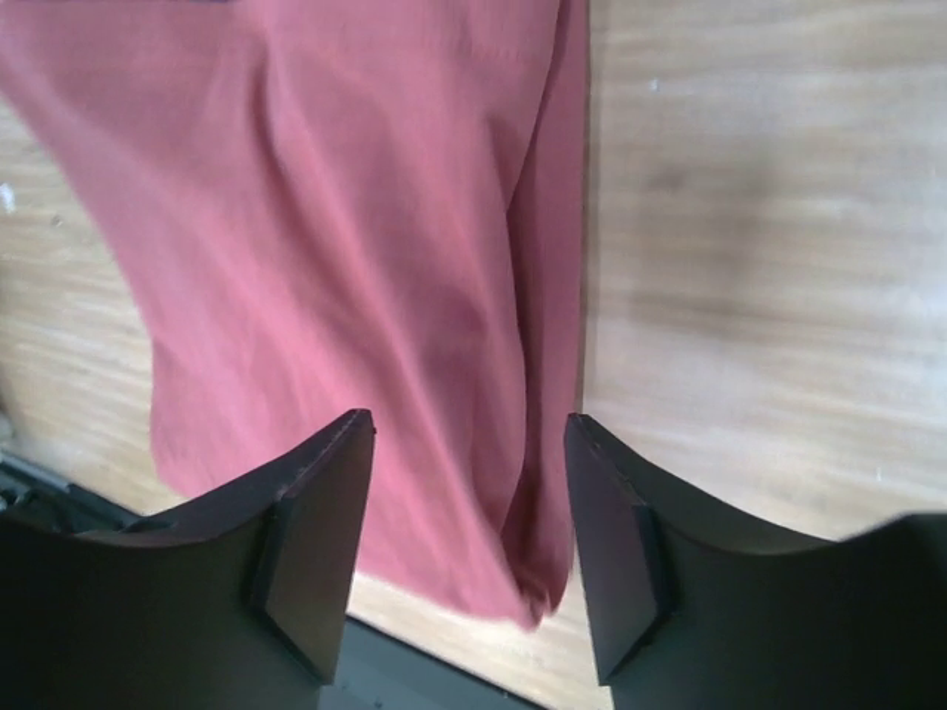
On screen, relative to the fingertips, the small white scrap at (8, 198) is higher.
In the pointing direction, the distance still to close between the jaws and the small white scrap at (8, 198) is 19.6cm.
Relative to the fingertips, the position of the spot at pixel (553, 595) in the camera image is lower.
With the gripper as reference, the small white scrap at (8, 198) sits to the left.
